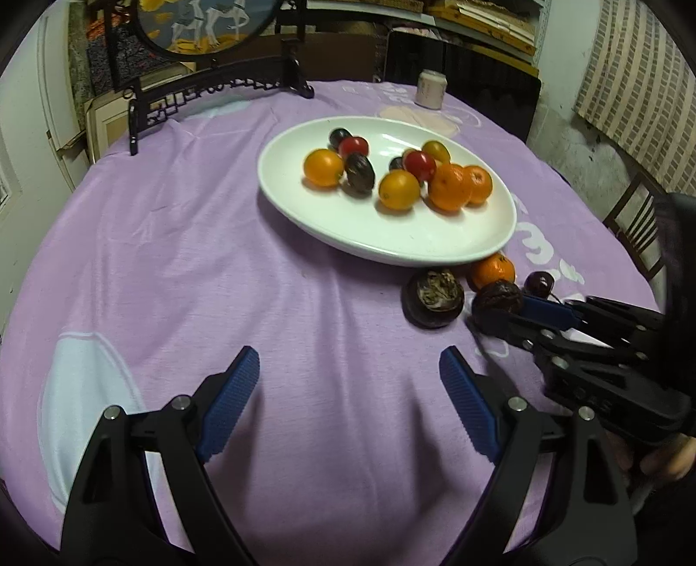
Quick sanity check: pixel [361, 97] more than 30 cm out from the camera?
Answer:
yes
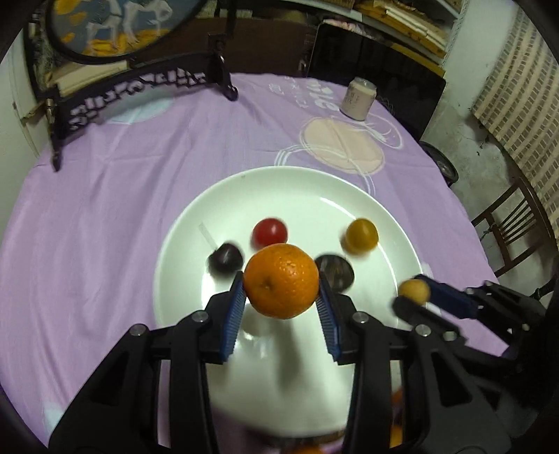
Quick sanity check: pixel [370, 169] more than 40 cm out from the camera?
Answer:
no
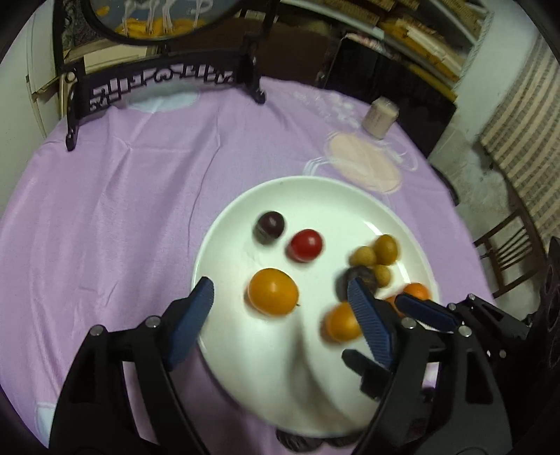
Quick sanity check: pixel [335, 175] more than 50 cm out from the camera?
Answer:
no
